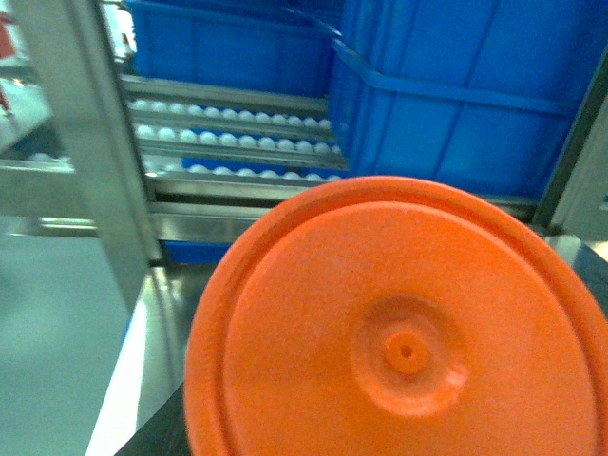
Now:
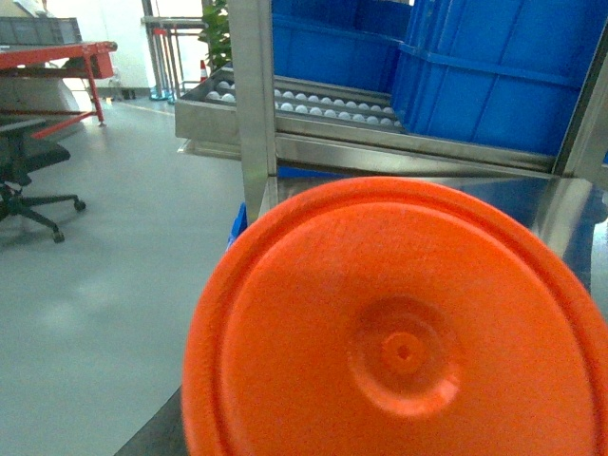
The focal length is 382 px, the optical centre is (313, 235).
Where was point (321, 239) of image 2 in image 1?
moved
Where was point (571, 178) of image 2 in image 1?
[558, 233]
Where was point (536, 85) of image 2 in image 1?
[513, 112]
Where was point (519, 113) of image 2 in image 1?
[491, 148]
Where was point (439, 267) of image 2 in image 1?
moved
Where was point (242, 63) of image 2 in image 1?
[69, 114]
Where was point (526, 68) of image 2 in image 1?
[502, 91]
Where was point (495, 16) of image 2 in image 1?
[460, 21]
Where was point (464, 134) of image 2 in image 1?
[421, 176]
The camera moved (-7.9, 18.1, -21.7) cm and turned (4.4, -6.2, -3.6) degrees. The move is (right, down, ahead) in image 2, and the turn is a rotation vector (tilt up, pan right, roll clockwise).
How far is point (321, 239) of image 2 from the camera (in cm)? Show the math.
Same point in image 1: it moved, so can't triangulate
Depth by eye ≈ 8.1 cm
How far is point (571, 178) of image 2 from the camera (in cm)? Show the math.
Same point in image 1: (558, 233)
Lens distortion: small
Without the rotation = (558, 233) rotated by (-4.4, 6.2, 3.6) degrees = (621, 282)
Disparity in y = 282 - 178 = 104 px
Pixels from centre = 282 - 235 = 47 px
Depth = (focal length × move down - pixels from centre × move ahead) / disparity = (382 × 18.1 - 47 × (-21.7)) / 104 = (6914.2 - (-1019.9)) / 104 = 7934.1 / 104 = 76.3 cm
